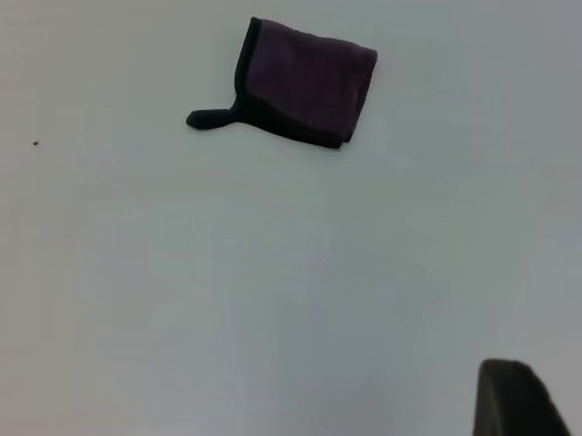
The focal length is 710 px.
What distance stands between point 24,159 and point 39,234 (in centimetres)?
7.2

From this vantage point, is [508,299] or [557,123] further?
[557,123]

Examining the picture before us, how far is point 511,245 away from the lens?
1.845 ft

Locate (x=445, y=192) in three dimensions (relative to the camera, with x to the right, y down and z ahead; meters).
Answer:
(0.126, -0.021, 0.584)

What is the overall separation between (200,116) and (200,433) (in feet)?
0.86

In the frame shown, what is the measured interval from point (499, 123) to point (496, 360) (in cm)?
21.8

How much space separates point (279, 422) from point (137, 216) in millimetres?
192

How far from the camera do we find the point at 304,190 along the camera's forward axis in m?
0.58

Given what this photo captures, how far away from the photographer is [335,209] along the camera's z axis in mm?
569

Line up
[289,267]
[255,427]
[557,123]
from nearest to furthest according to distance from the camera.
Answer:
[255,427], [289,267], [557,123]

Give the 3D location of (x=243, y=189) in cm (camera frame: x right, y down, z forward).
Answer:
(-3.8, -2.3, 57.3)

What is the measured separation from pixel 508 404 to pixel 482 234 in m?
0.47

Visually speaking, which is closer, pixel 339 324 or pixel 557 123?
pixel 339 324

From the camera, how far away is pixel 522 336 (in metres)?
0.52

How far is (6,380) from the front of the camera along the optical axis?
0.48 meters

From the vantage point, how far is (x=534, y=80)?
0.65 metres

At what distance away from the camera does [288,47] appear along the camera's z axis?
0.61 m

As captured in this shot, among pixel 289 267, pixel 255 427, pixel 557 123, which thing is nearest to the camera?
pixel 255 427

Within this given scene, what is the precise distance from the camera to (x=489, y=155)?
23.86 inches

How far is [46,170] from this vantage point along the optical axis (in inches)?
22.43

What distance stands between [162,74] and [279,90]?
0.11 metres

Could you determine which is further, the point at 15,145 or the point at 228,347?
the point at 15,145

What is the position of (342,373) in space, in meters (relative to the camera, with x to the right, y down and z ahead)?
(0.036, 0.109, 0.501)
